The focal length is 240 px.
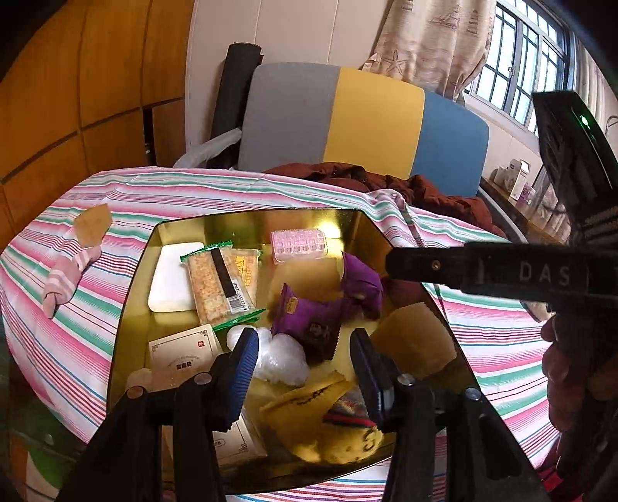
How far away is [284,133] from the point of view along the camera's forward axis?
90.1 cm

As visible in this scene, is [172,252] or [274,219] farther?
[274,219]

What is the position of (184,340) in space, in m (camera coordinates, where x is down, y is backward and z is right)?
(0.050, -0.148, -0.084)

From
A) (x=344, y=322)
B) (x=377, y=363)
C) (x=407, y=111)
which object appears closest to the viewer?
(x=377, y=363)

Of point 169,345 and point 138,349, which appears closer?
point 169,345

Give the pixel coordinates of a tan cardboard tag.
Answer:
(93, 228)

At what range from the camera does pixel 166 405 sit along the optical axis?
6.2 centimetres

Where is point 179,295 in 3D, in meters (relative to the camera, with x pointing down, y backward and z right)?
(0.027, -0.219, -0.127)

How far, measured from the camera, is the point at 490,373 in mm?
205

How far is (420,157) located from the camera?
86.3cm

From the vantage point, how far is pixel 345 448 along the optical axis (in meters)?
0.108

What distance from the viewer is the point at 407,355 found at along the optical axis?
0.517ft

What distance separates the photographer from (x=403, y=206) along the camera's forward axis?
46.1 cm

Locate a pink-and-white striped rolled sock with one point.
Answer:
(66, 274)

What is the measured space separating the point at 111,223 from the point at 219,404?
43.9cm

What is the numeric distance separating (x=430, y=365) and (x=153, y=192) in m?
0.549

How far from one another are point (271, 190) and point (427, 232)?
1.043ft

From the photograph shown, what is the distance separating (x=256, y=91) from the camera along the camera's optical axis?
0.822 meters

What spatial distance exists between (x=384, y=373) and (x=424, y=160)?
1.068 m
